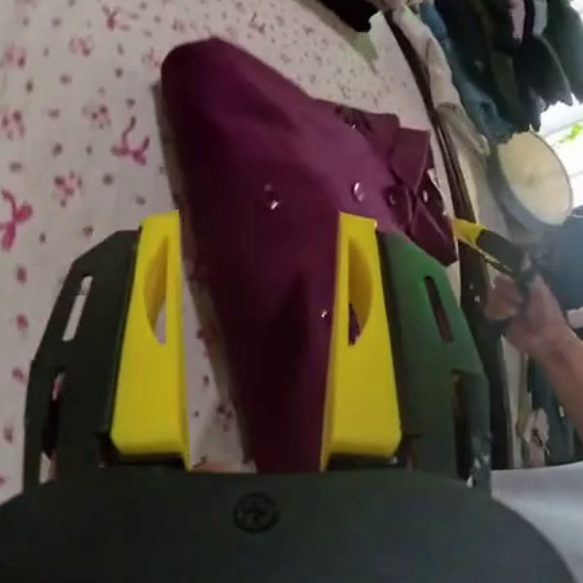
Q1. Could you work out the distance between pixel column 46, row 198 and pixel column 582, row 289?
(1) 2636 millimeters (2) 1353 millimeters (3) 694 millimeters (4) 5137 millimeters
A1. (2) 1353 millimeters

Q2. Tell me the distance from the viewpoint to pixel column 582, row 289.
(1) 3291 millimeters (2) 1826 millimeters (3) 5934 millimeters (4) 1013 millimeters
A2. (4) 1013 millimeters

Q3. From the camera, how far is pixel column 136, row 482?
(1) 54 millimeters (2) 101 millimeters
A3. (1) 54 millimeters

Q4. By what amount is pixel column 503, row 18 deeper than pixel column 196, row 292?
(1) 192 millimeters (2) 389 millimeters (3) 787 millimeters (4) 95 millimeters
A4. (2) 389 millimeters

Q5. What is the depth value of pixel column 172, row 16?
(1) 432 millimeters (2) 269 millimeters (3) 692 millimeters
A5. (2) 269 millimeters

